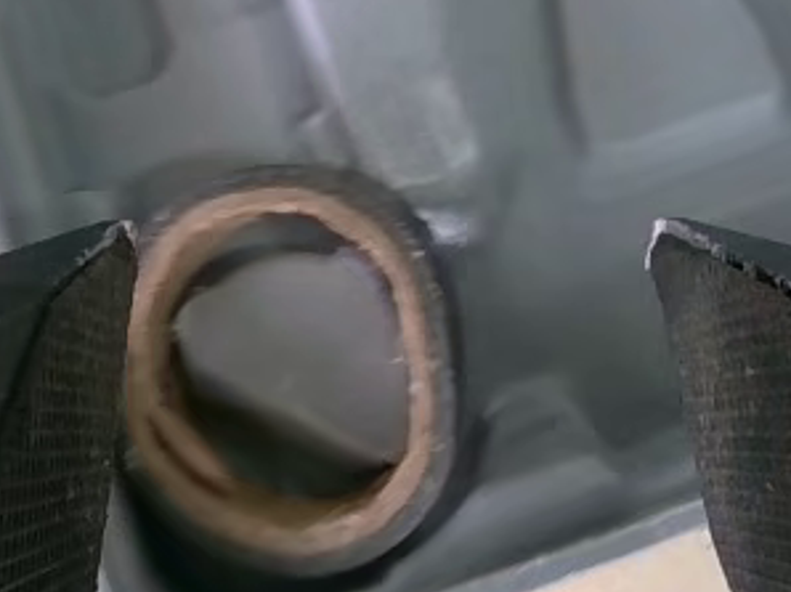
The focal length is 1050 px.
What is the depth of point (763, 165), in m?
0.131
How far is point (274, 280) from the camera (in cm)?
12.5
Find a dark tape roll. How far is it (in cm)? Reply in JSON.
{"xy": [287, 534], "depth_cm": 11.3}
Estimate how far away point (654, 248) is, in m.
0.120
